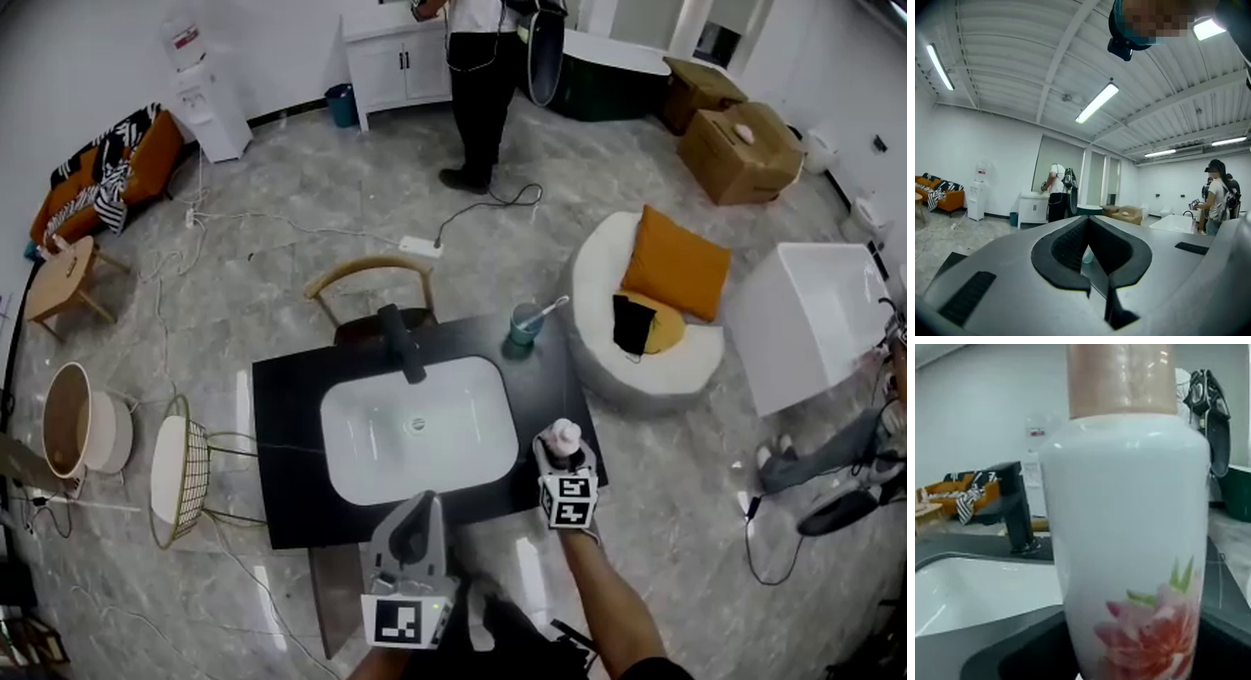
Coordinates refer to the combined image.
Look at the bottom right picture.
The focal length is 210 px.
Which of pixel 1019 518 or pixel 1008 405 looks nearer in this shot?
pixel 1019 518

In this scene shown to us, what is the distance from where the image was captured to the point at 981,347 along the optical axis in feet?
9.08

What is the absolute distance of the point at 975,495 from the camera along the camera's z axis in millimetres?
2833

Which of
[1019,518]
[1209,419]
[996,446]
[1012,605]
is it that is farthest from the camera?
[996,446]

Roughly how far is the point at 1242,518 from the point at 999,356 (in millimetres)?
3905

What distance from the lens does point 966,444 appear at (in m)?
3.36

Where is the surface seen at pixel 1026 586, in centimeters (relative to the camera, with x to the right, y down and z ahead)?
(-9.7, 12.4, 35.9)

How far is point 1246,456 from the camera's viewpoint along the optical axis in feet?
7.31

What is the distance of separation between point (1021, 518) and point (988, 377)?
11.228ft

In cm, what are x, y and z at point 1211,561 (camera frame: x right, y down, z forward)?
(21.9, 8.9, 32.3)

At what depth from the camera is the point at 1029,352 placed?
2.58 meters

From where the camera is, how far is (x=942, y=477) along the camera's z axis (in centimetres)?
375.1

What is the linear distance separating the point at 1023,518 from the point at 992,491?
2639 millimetres

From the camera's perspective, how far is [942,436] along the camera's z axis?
3467 millimetres

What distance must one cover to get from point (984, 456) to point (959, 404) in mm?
976

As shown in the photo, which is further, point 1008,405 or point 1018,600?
point 1008,405

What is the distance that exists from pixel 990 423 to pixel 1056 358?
134.0 centimetres

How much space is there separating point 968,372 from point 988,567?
3.77 m

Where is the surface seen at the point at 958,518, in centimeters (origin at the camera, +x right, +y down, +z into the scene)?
(-186.3, 10.3, 313.6)

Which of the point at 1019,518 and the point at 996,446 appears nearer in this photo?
the point at 1019,518

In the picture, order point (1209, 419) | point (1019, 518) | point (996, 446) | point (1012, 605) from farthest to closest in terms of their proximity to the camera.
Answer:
point (996, 446)
point (1209, 419)
point (1019, 518)
point (1012, 605)

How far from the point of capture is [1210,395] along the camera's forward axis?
1.13m

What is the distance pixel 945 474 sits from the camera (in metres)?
3.71
